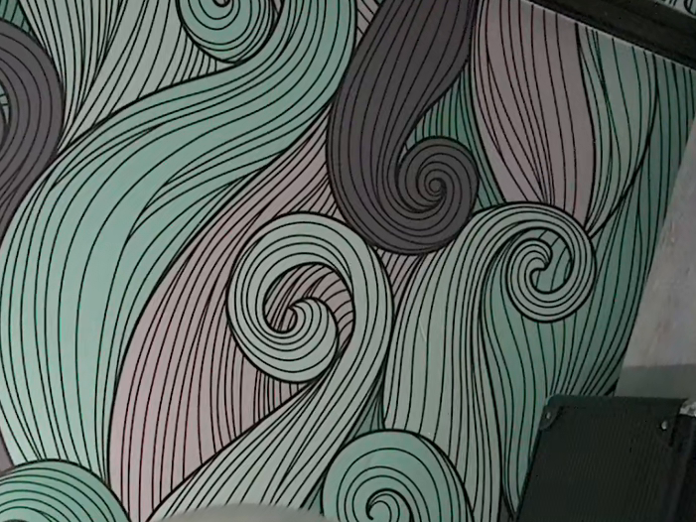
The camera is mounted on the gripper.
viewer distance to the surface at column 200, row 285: 674 millimetres
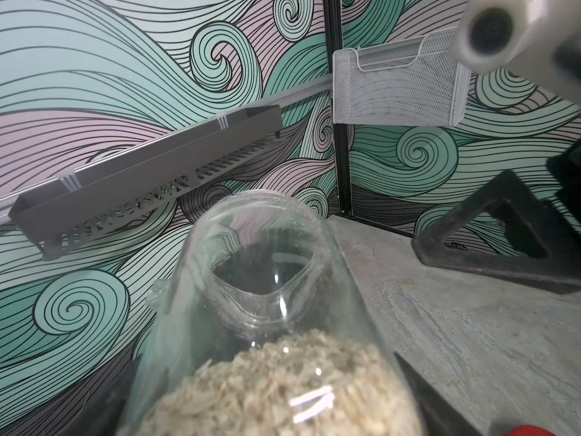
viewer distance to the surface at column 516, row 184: 156 millimetres
